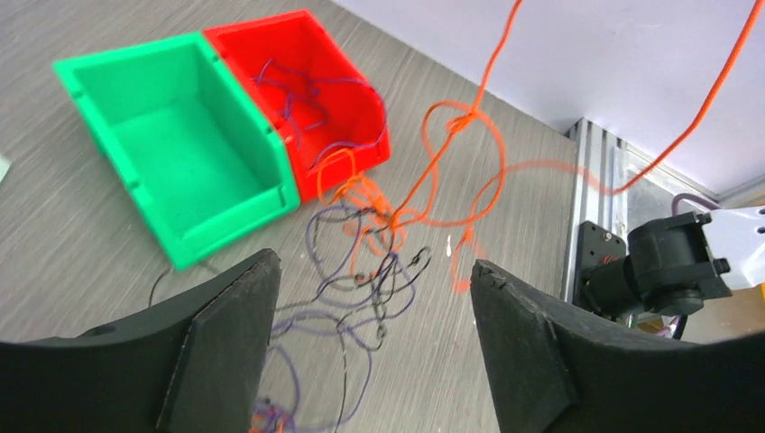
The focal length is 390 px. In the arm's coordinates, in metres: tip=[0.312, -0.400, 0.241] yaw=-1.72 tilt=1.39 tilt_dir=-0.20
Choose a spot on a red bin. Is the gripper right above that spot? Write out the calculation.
Red bin: at (319, 103)
Spot straight below the gripper: (299, 361)
Offset right in the image ≈ -0.009 m, after correcting for the viewing angle (in raw pixels, the point is right of the landing spot)
Offset up in the image ≈ 0.289 m
Image right, in the arm's axes = (cos(yaw), sin(yaw)) = (cos(-1.72), sin(-1.72)) = (-0.149, -0.989)
Image up, in the arm's axes = (-sin(yaw), cos(yaw)) = (0.989, -0.149)
Move = offset right × image right + offset up × image up = -0.009 × (-0.149, -0.989) + 0.289 × (0.989, -0.149) = (0.287, -0.034) m
New position = tip + move = (0.312, -0.400) + (0.287, -0.034) = (0.599, -0.434) m
Distance to move = √(0.287² + (-0.034)²) = 0.289 m
Lined up (within 0.02 m)? 0.289 ≥ 0.02, so no
